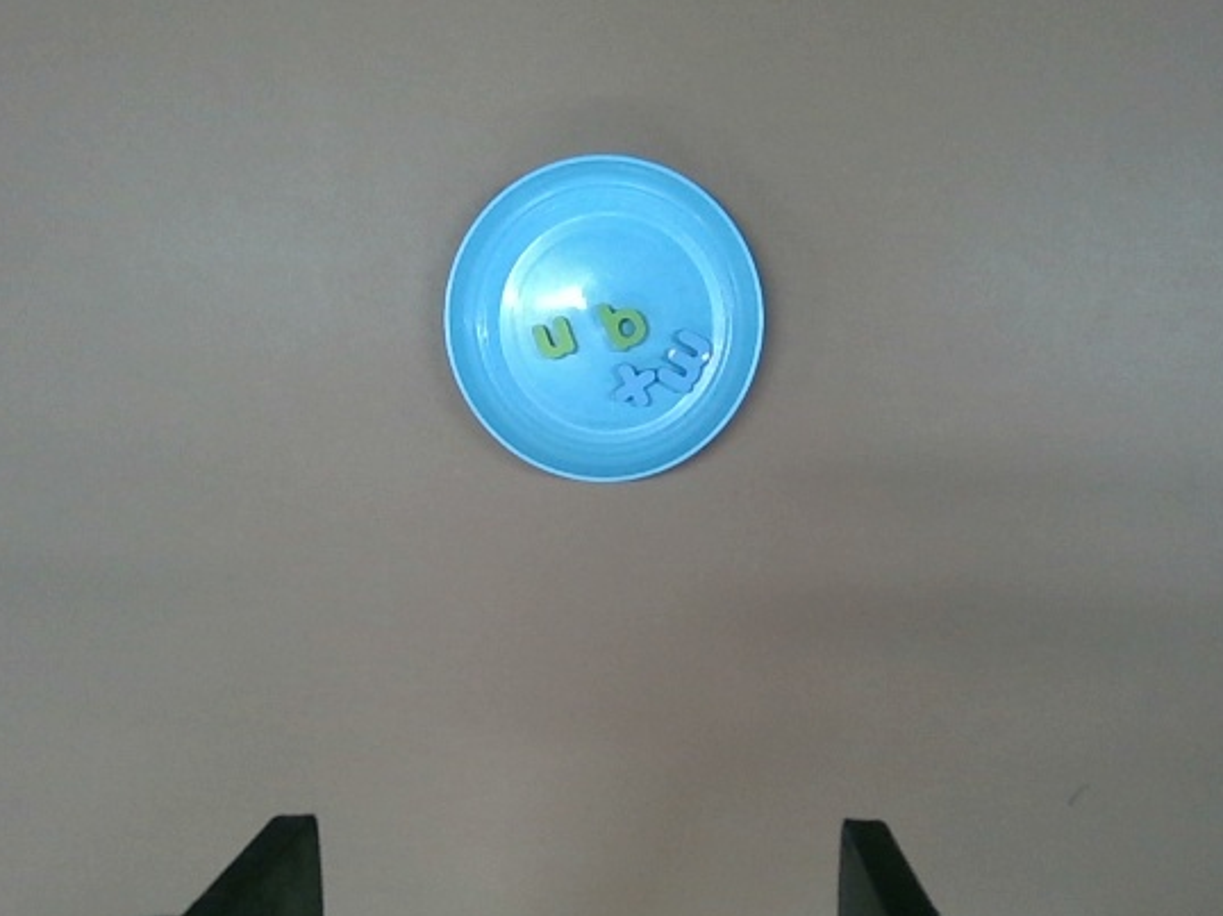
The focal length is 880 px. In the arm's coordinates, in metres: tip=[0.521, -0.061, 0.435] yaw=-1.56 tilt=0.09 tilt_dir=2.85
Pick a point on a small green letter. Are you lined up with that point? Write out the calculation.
Small green letter: at (624, 323)
Going straight down, the gripper lands at: (636, 516)
Error right in the image ~ -0.006 m
Error up in the image ~ 0.127 m
Image right, in the arm's axes = (cos(yaw), sin(yaw)) = (cos(-1.56), sin(-1.56)) = (0.011, -1.000)
Image up, in the arm's axes = (-sin(yaw), cos(yaw)) = (1.000, 0.011)
Move = error right * image right + error up * image up = -0.006 * (0.011, -1.000) + 0.127 * (1.000, 0.011) = (0.127, 0.007) m
Goal = tip + move = (0.521, -0.061) + (0.127, 0.007) = (0.648, -0.054) m
Distance to move = sqrt(0.127**2 + 0.007**2) = 0.127 m
Lined up (within 0.02 m)? 0.127 >= 0.02, so no
